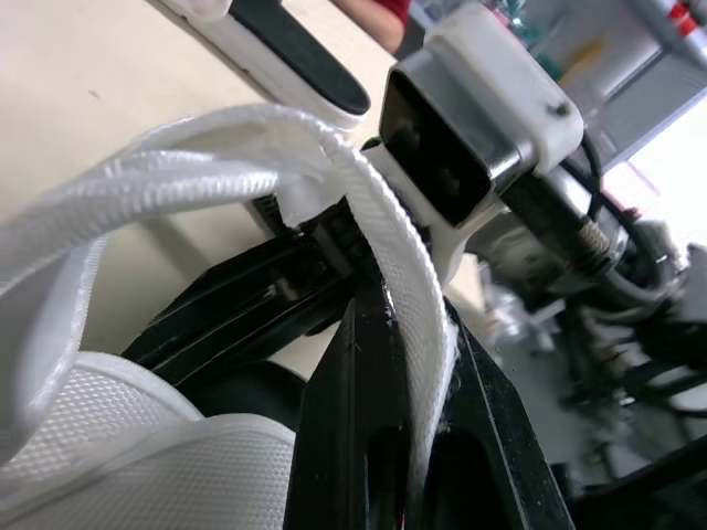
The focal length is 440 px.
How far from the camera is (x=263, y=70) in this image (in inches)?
11.41

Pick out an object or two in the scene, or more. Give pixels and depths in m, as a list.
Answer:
- white strap [411,289]: 0.069 m

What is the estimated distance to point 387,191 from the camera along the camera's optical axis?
6.9cm

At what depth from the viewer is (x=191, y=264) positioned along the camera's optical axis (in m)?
0.176

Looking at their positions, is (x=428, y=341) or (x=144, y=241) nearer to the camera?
(x=428, y=341)

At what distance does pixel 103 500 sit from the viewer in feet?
0.262

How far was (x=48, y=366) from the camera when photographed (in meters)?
0.074

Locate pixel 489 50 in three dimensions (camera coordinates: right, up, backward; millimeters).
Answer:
(32, 52, -103)

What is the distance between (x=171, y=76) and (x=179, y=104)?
23 mm

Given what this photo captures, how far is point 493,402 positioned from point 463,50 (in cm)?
8.3

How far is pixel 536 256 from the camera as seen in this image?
0.220 meters

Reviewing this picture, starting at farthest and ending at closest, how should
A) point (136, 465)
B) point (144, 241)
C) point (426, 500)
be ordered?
1. point (144, 241)
2. point (136, 465)
3. point (426, 500)

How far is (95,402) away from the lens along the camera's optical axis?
8.6cm

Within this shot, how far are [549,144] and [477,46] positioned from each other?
0.096ft

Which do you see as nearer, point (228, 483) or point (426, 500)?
point (426, 500)

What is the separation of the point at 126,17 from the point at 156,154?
0.805 feet

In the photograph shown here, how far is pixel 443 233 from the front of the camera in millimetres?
149

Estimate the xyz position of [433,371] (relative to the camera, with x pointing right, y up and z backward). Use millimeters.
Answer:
(11, -15, -62)
